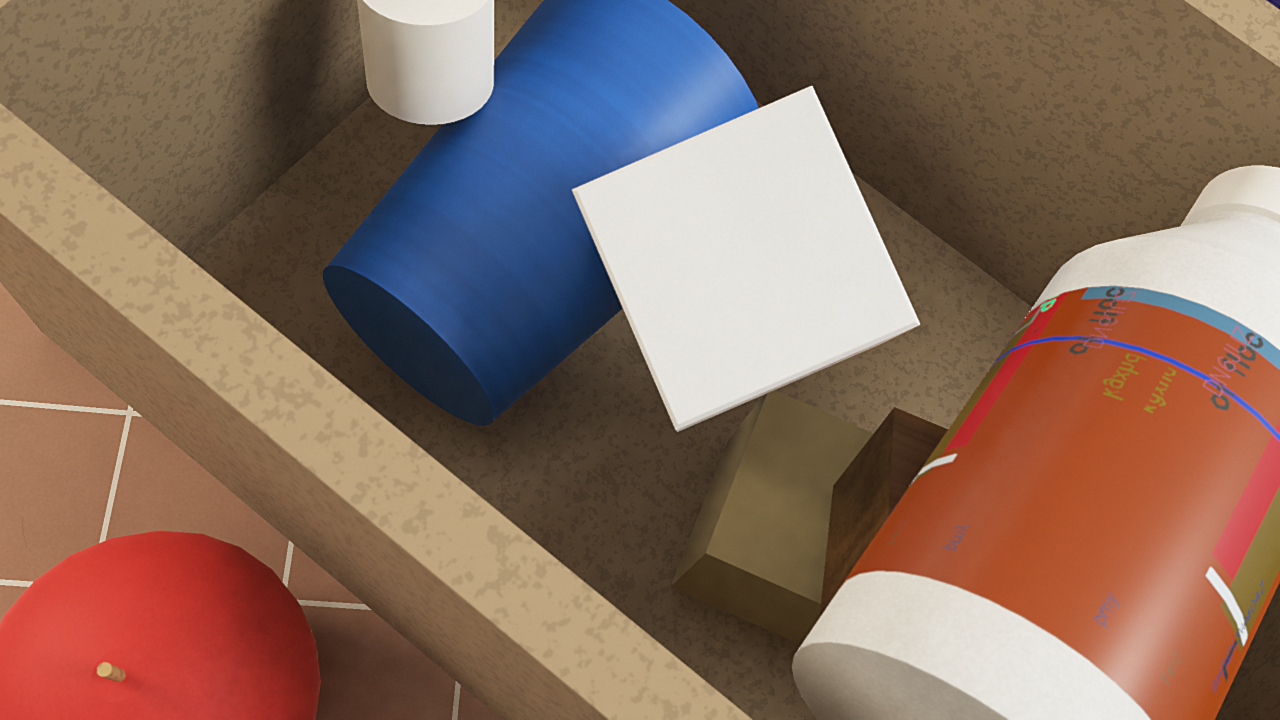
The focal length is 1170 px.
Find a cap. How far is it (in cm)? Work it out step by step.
Pixel: (428, 57)
Opposite edges: (364, 62), (493, 62)
Span in the image = 493 - 364 = 129 px
Real span ≈ 2.8 cm
Distance = focal length × real span / span in the image = 1170 × 2.8 / 129 = 25.4 cm
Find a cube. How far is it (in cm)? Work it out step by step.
Pixel: (745, 258)
Opposite edges: (693, 137), (798, 379)
Span in the image = √((798 - 693)² + (379 - 137)²) = 264 px
Real span ≈ 4.9 cm
Distance = focal length × real span / span in the image = 1170 × 4.9 / 264 = 21.7 cm
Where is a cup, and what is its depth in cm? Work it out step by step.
Pixel: (505, 210)
Opposite edges: (401, 377), (692, 19)
Span in the image = √((692 - 401)² + (377 - 19)²) = 461 px
Real span ≈ 11.1 cm
Distance = focal length × real span / span in the image = 1170 × 11.1 / 461 = 28.2 cm
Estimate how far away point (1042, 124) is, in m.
0.292
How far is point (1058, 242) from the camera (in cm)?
32.0
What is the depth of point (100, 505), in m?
0.289
